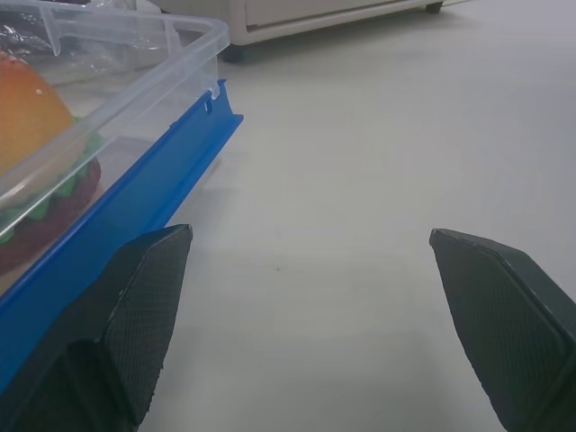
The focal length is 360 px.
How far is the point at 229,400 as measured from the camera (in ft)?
0.331

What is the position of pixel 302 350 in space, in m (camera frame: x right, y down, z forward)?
(0.005, 0.043, 0.113)

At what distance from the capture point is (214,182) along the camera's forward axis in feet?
0.590

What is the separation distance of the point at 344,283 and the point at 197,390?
6.1cm

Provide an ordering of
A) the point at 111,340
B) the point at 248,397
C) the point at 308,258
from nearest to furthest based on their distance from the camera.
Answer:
the point at 111,340
the point at 248,397
the point at 308,258

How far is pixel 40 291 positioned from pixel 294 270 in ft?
0.275

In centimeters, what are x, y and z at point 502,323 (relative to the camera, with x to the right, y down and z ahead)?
(4.2, 2.1, 6.9)

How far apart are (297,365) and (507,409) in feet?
0.189

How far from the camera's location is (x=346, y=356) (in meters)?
0.110

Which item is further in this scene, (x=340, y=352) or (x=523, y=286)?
(x=340, y=352)

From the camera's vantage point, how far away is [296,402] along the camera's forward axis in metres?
0.101

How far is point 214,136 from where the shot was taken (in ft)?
0.490

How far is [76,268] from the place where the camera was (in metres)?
0.087

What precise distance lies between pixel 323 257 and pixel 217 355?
0.183 feet

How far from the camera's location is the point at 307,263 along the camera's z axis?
0.464 feet

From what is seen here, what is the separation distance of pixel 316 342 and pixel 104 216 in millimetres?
74

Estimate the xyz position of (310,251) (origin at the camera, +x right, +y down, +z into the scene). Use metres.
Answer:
(0.009, 0.014, 0.147)

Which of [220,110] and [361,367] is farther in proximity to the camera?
[220,110]

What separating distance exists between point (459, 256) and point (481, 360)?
0.024 meters

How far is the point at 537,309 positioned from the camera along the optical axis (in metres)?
0.061

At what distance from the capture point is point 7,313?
2.83 inches

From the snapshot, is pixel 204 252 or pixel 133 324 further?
pixel 204 252

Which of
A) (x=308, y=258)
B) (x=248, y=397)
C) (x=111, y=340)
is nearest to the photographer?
(x=111, y=340)
